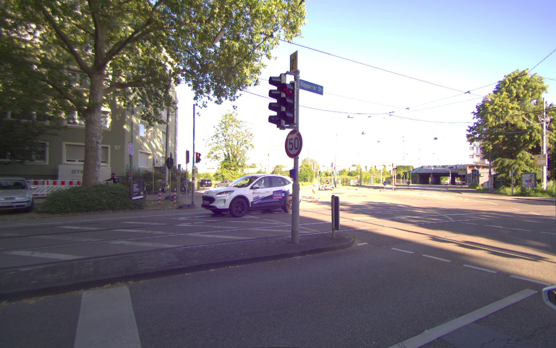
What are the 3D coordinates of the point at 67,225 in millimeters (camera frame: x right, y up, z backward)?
(-6060, -1342, -8129)

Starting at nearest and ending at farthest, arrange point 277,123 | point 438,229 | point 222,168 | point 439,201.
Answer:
point 277,123 → point 438,229 → point 439,201 → point 222,168

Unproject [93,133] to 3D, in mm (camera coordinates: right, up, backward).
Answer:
(-9556, 2106, -14628)

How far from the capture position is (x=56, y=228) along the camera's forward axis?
299 inches

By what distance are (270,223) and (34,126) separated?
19.2 m

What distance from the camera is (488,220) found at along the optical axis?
10200 mm

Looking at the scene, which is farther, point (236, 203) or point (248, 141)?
point (248, 141)

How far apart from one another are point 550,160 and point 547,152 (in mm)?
1697

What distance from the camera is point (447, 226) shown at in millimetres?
8869

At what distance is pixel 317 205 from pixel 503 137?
3491cm

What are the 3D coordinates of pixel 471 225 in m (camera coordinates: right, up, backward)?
(6.11, -1.52, -9.08)

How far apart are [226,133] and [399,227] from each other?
5539 cm

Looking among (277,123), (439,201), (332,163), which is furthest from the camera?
(332,163)

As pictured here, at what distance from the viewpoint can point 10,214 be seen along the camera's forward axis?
10915 mm

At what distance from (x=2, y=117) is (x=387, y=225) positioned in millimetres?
26207

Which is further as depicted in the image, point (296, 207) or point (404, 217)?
point (296, 207)

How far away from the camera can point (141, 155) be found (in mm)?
29071

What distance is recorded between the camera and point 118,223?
28.1 feet

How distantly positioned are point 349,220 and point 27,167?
78.7ft

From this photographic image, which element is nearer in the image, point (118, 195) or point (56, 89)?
point (118, 195)

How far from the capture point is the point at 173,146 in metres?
37.4

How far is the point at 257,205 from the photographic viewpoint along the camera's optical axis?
11.6m

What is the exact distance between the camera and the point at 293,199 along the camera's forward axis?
1305 centimetres
